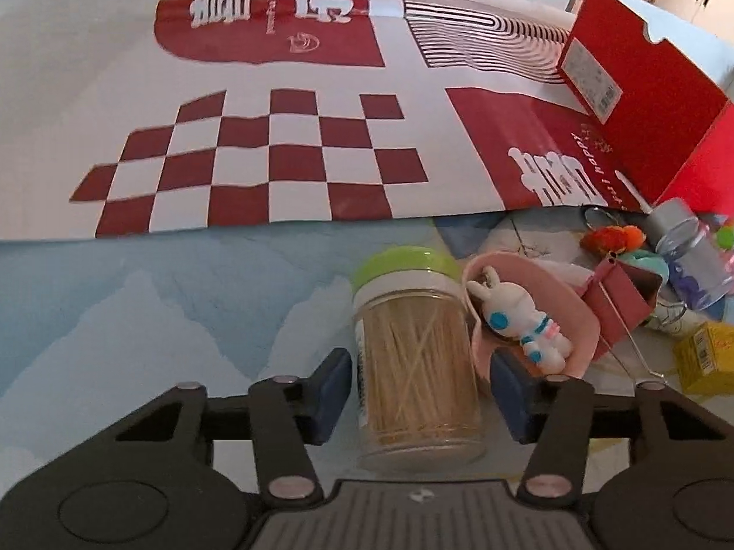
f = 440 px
Moving the toothpick jar over to the pink tray at pixel (564, 316) requires a horizontal shift in the frame to the right.
the pink tray at pixel (564, 316) is the destination; in depth from the camera, the toothpick jar goes farther
